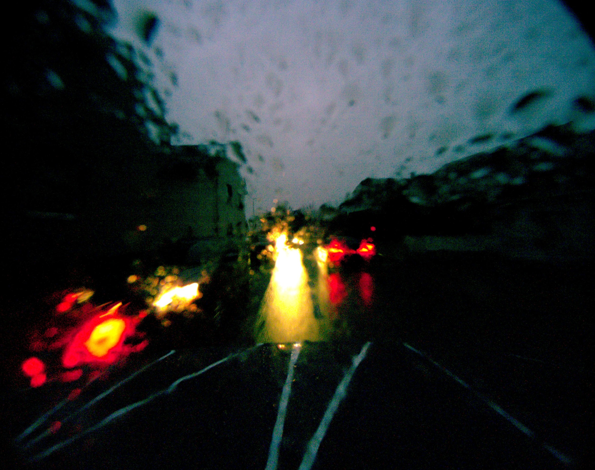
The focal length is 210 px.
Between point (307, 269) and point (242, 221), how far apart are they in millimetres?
11238

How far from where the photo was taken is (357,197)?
1348 inches

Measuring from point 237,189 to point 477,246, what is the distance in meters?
16.3

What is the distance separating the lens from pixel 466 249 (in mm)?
9934

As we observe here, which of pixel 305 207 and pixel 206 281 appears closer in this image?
pixel 206 281

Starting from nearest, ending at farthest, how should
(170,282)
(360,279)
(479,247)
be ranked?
(170,282) < (360,279) < (479,247)

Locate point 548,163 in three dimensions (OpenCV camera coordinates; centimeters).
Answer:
(1669, -494, 1395)

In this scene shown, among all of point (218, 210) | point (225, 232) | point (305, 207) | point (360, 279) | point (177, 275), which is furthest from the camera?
point (305, 207)

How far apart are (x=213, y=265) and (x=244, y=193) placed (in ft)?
56.2

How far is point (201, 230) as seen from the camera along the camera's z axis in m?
13.0

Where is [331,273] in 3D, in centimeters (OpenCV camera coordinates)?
(140, 158, 900)

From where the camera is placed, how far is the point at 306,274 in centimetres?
887

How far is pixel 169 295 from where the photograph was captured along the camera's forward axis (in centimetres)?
276

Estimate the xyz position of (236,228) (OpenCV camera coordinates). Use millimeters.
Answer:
(-5075, -720, 17016)

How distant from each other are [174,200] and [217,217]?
10.4 ft

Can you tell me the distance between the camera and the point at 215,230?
42.8ft

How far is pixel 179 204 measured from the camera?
1302cm

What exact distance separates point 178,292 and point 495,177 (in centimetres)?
2207

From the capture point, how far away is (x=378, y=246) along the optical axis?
1378cm

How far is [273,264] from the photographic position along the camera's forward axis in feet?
40.6

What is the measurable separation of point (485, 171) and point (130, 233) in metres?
23.4

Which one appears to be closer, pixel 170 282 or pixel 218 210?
pixel 170 282

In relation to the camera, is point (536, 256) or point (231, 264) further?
point (536, 256)
